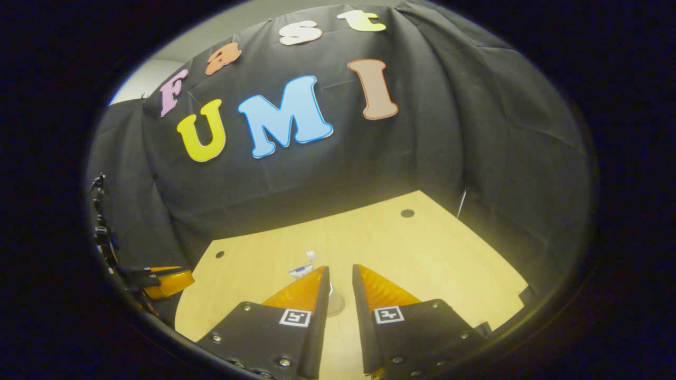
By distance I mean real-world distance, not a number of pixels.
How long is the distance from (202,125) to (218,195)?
31.7cm

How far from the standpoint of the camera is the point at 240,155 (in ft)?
1.625

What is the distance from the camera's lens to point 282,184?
0.568 metres

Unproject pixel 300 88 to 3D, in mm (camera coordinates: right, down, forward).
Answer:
(-119, -373, 427)

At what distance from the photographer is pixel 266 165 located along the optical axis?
0.528 metres

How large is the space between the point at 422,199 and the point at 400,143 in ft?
0.878

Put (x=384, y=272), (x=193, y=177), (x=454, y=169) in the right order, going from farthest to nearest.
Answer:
1. (x=454, y=169)
2. (x=193, y=177)
3. (x=384, y=272)

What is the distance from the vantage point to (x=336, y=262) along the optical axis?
466mm

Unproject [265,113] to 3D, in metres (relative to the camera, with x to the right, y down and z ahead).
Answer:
(-0.233, -0.289, 0.448)

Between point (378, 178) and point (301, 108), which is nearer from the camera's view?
point (301, 108)

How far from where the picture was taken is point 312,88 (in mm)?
434

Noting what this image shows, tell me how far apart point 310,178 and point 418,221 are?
1.327 feet

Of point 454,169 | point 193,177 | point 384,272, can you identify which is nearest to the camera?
point 384,272

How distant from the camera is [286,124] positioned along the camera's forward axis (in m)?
0.480

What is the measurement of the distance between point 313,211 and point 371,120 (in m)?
0.434

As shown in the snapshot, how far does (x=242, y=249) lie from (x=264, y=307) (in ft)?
2.335

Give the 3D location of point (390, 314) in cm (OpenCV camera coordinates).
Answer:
(2.6, 6.8, 6.1)

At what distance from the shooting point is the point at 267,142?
1.627 feet

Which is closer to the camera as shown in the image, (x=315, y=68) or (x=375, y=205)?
(x=315, y=68)

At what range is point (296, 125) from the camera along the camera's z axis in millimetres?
486

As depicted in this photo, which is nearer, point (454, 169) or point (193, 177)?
point (193, 177)

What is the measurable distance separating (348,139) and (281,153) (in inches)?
8.90

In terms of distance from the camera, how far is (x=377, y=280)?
10.8cm
